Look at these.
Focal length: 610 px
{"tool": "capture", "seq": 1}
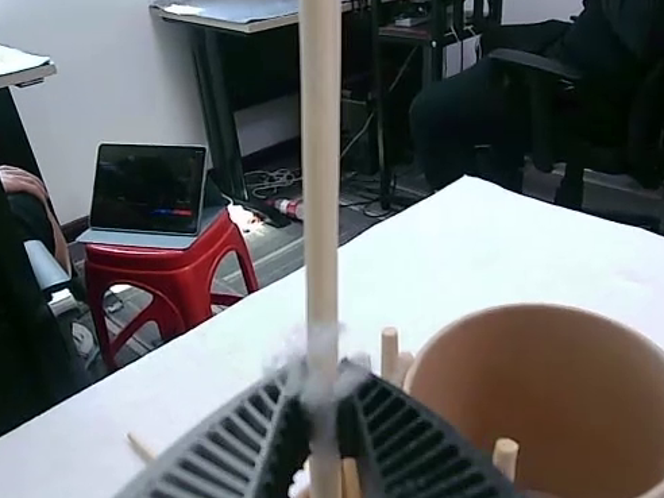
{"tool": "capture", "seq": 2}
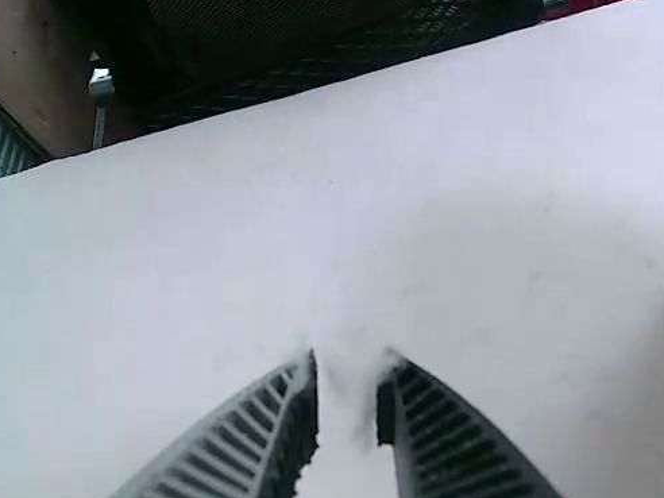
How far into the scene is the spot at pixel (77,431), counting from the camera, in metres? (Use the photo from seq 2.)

approx. 0.27 m

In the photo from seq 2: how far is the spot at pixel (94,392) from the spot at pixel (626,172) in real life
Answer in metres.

approx. 0.27 m

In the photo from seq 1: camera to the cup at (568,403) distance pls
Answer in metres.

approx. 0.19 m

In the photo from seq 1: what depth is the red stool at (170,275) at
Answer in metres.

approx. 1.28 m

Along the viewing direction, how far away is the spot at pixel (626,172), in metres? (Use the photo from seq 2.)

approx. 0.30 m

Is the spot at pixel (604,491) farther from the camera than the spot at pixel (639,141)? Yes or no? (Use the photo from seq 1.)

no

